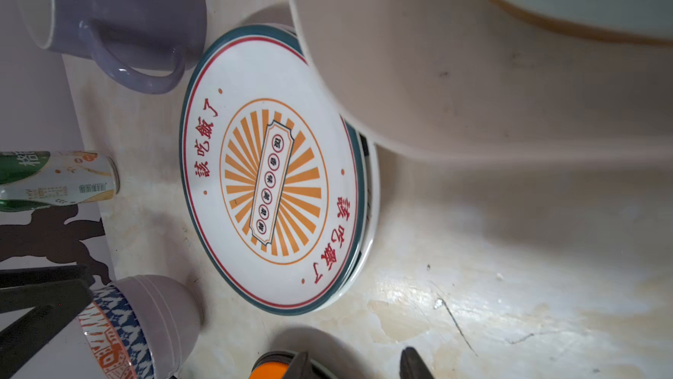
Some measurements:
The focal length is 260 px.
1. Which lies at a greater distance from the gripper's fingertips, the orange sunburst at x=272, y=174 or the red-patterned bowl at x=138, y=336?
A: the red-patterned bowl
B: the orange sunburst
A
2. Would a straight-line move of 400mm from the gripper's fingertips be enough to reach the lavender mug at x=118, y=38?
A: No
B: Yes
B
